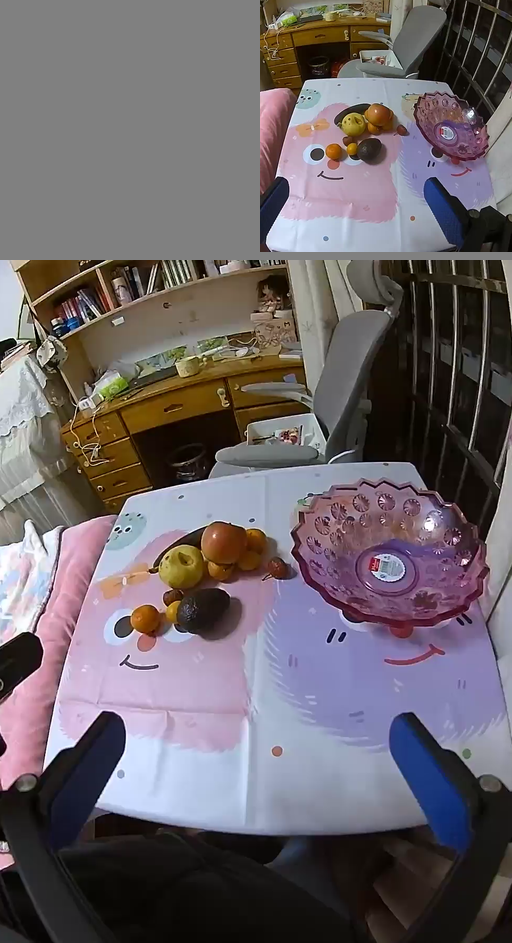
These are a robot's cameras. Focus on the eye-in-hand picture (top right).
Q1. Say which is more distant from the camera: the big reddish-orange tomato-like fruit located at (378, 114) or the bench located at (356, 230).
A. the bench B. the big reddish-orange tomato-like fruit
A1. B. the big reddish-orange tomato-like fruit

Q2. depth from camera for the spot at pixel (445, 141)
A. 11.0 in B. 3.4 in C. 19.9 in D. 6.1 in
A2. C. 19.9 in

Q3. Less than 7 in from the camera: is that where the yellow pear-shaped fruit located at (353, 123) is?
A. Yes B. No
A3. B. No

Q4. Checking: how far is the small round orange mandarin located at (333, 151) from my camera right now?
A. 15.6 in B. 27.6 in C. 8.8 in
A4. A. 15.6 in

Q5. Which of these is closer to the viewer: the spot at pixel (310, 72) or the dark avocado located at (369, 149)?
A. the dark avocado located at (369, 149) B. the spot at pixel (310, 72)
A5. A. the dark avocado located at (369, 149)

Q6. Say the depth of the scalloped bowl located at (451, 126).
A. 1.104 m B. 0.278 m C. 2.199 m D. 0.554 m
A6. D. 0.554 m

